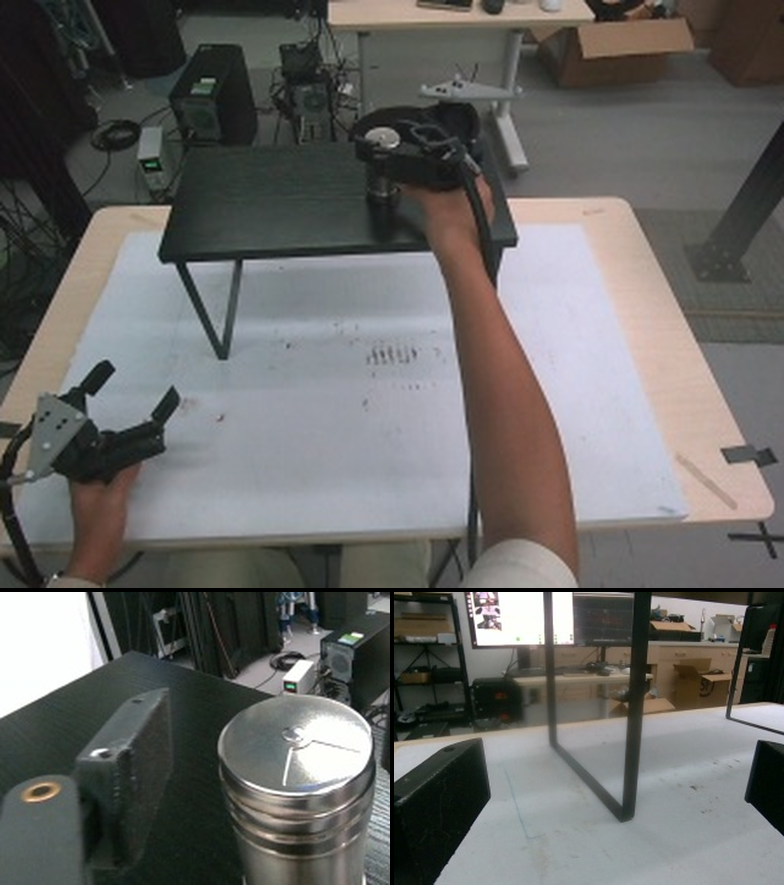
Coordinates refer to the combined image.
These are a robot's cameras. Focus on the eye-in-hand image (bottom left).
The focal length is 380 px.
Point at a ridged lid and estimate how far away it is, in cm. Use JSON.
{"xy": [296, 807], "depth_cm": 8.6}
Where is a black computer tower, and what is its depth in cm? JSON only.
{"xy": [361, 650], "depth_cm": 154.5}
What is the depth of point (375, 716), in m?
1.700
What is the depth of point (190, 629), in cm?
139.1
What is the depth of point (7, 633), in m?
1.517
